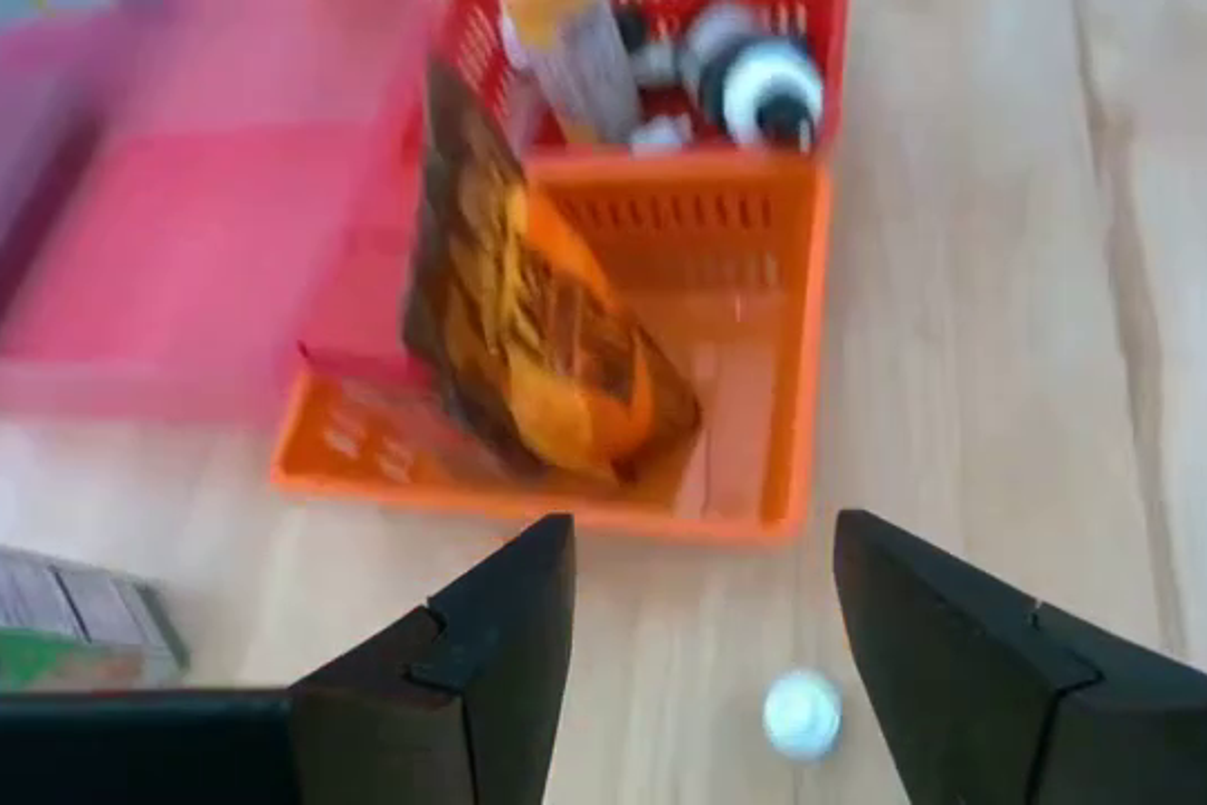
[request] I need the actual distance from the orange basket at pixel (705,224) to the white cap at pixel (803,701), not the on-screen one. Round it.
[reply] About 6 in.
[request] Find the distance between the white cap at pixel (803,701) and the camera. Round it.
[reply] About 7 in.
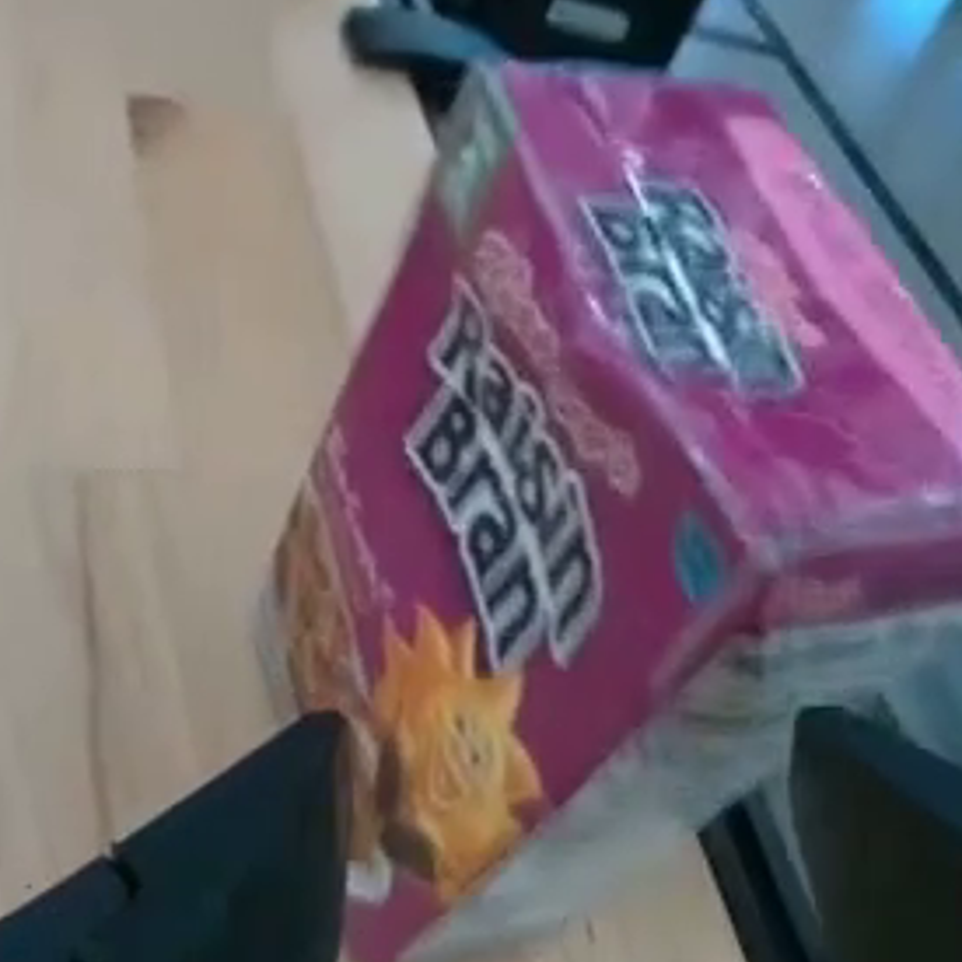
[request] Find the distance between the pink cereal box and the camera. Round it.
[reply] About 4 in.
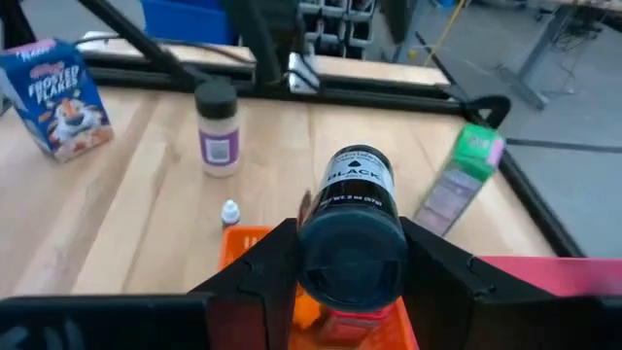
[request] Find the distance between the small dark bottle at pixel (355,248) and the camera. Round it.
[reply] About 3 in.
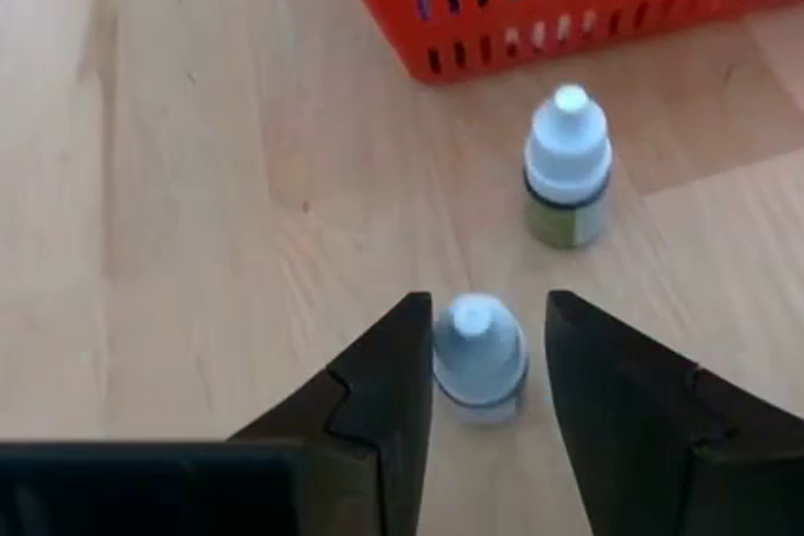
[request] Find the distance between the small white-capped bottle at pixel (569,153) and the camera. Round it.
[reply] About 5 in.
